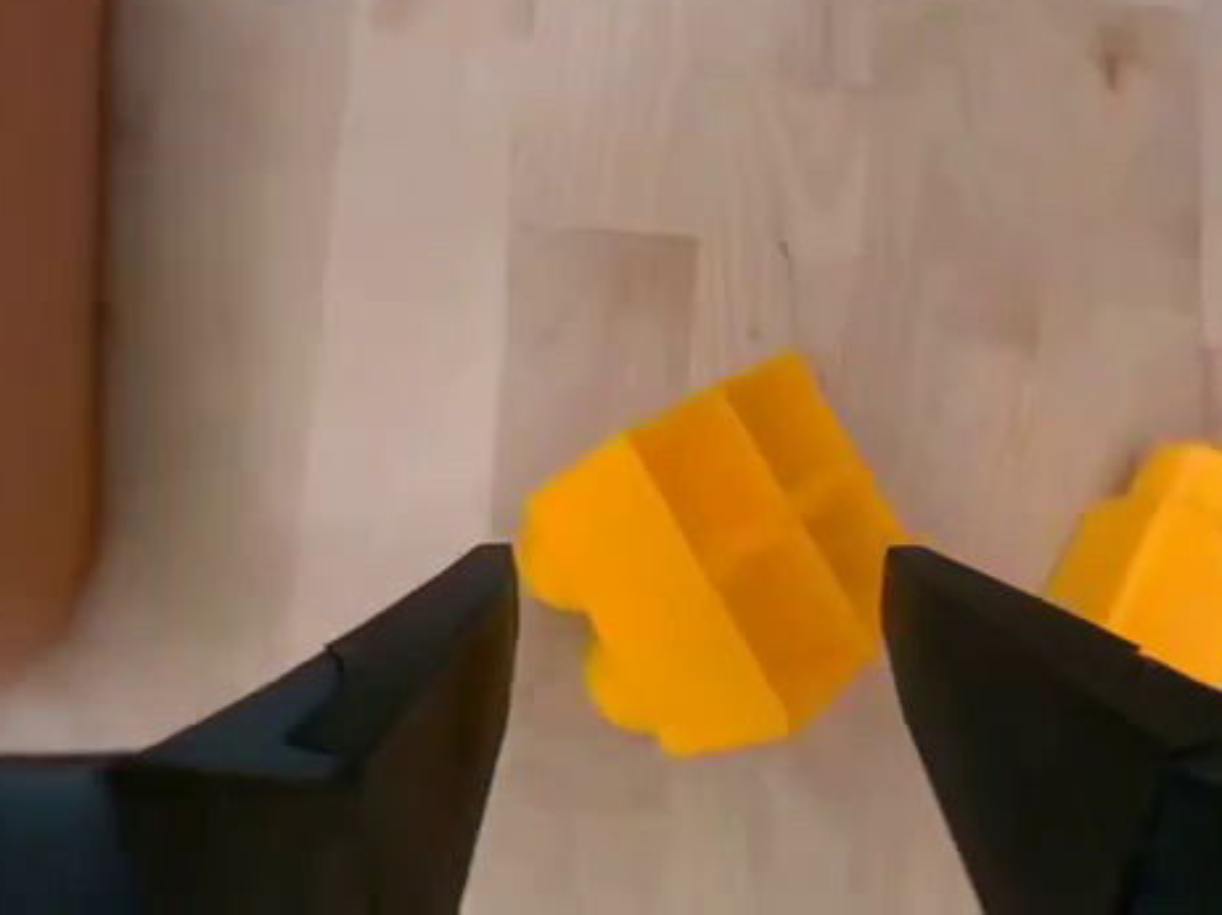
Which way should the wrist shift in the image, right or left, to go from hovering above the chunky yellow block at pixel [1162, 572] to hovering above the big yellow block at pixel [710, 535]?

Left.

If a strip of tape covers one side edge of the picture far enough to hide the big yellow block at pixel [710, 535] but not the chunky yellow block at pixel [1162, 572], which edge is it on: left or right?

Left.

